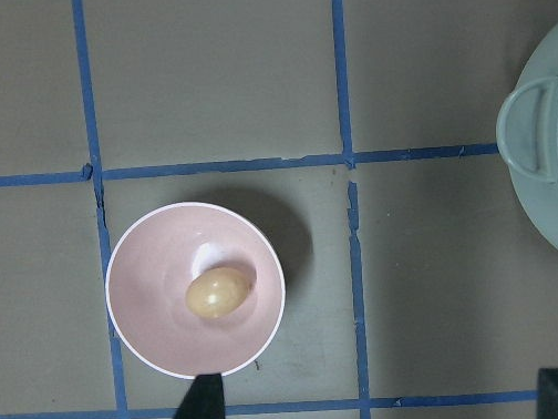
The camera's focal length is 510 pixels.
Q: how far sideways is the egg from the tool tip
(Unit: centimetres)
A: Left 12 cm
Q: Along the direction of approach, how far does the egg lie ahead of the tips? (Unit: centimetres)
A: 29 cm
